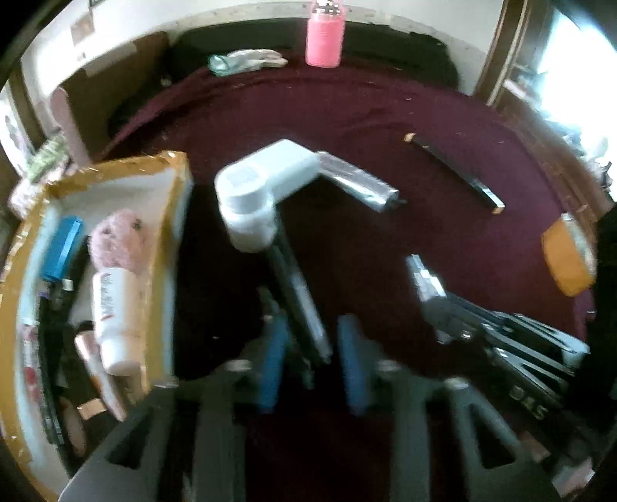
From where the picture was taken, the spot at 448,195 is about 21.0 cm away.
Comparing the spot at 444,224 with the spot at 310,128, the object at greater depth is the spot at 310,128.
The depth of the spot at 457,233 minus the depth of the spot at 480,286 comes out to 2.6 cm.
